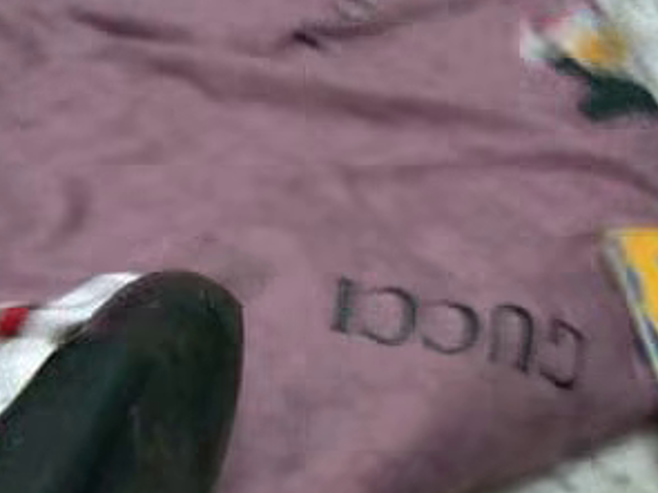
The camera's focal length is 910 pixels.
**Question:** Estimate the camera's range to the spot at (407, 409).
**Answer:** about 29.4cm

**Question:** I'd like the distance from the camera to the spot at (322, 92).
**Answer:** about 49.2cm

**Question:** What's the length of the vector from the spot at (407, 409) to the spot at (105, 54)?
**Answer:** about 33.5cm

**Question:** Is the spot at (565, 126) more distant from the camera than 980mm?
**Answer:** no

